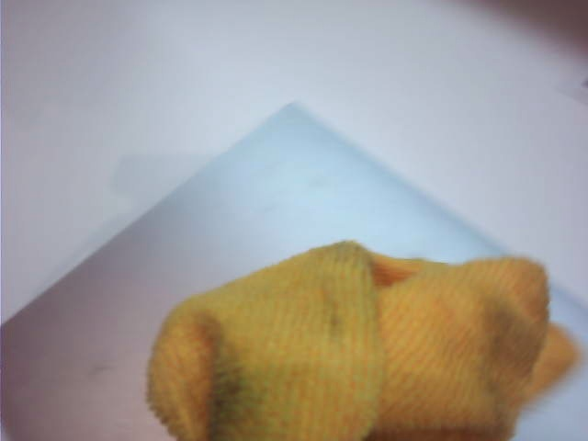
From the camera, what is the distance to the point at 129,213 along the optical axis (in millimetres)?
256

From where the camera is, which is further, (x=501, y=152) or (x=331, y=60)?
(x=331, y=60)

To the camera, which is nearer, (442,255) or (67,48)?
(442,255)

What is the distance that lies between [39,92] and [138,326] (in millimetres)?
218

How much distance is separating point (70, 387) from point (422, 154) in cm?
22.7

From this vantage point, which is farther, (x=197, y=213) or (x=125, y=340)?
(x=197, y=213)

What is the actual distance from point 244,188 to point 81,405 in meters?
0.130

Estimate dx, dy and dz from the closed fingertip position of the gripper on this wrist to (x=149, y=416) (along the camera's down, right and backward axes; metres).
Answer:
(0.048, -0.056, -0.086)

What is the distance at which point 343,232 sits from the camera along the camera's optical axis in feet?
0.718

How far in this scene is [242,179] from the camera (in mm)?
239

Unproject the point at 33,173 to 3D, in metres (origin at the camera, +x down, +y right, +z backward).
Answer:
(-0.030, -0.175, -0.277)

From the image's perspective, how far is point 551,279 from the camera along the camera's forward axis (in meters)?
0.218

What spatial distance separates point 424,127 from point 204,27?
19.4cm

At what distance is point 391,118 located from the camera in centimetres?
27.9

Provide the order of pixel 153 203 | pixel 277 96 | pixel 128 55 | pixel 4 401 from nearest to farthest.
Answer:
pixel 4 401
pixel 153 203
pixel 277 96
pixel 128 55

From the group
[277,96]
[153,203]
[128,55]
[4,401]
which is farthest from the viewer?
[128,55]

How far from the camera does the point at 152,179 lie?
26.8cm

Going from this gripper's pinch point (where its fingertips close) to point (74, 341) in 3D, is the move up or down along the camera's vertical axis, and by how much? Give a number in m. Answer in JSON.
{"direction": "down", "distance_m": 0.021}

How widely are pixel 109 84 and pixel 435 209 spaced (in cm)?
25.0

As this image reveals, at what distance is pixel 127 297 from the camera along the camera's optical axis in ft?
0.684

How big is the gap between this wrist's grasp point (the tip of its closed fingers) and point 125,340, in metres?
0.127

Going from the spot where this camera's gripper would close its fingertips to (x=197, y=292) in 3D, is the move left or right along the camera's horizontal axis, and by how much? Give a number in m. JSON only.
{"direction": "left", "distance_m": 0.041}

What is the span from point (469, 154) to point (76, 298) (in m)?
0.237

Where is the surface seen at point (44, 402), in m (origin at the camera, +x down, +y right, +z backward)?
(0.082, -0.114, -0.187)

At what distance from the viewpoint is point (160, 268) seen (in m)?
0.215

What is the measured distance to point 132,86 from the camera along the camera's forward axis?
1.014 ft

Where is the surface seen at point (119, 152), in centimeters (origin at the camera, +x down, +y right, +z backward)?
(-4.5, -12.0, -28.0)
